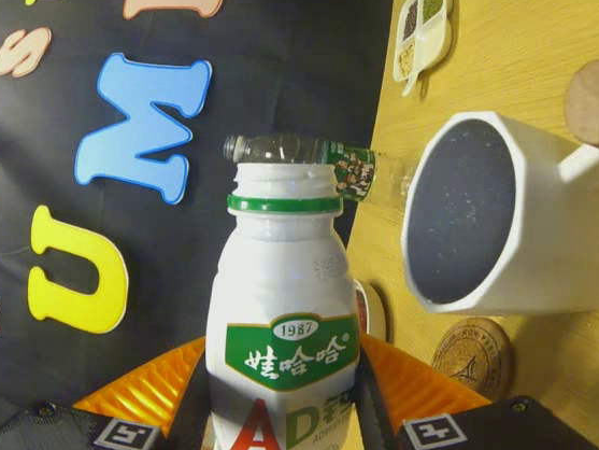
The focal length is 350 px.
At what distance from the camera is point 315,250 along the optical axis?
0.11 m

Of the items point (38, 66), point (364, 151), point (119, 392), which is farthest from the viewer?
point (38, 66)

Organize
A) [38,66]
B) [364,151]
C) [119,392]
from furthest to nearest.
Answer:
[38,66]
[364,151]
[119,392]

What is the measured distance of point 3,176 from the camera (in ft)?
2.15

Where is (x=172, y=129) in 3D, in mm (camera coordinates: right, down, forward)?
(-265, -225, 678)

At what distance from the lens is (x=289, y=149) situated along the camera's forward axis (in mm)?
364

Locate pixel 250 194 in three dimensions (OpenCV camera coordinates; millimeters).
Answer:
(-15, -10, 104)

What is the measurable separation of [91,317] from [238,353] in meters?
0.79

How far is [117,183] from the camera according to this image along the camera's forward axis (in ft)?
2.24

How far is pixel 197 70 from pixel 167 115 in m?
0.13

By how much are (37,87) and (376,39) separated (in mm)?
842

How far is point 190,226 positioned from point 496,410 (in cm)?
69.1

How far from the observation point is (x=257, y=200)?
4.03 inches

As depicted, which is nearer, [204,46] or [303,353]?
[303,353]

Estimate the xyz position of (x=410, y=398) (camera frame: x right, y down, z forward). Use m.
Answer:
(0.034, 0.062, 0.092)

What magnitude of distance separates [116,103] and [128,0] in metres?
0.32

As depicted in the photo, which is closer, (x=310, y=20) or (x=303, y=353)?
(x=303, y=353)

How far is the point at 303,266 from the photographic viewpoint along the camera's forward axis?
0.10 meters

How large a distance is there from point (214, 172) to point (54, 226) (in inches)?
16.48

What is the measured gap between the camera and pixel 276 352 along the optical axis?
9.9 centimetres

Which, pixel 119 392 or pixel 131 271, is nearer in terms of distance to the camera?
pixel 119 392

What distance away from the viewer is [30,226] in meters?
0.67

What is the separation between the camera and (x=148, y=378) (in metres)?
0.10
